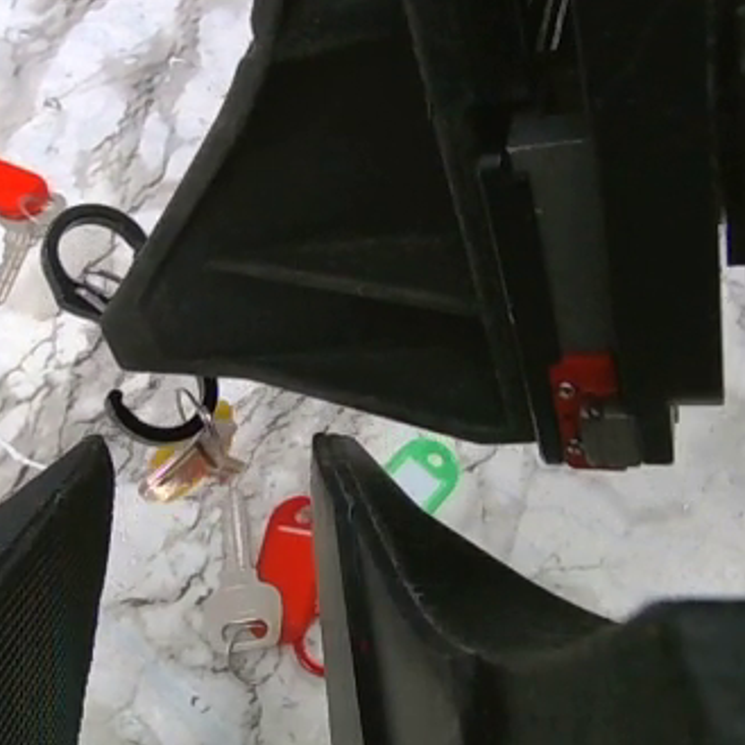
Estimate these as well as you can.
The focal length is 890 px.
<question>Cropping away the half of the image with the red tag at (12, 191), which half would be kept, left or right?</question>
<answer>right</answer>
<question>Putting the red tag at (12, 191) and the green tag at (424, 467) in a lunchbox without changing their sideways order in the image, on which side does the red tag at (12, 191) end up: left or right?</question>
<answer>left</answer>
